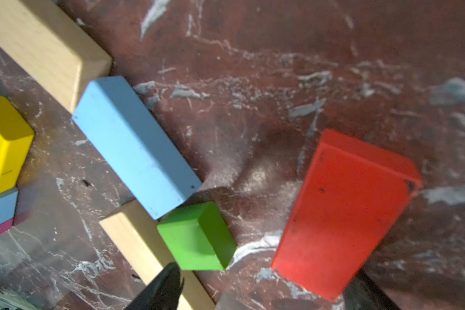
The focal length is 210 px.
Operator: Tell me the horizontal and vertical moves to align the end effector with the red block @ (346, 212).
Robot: right: 28 mm, then up: 41 mm
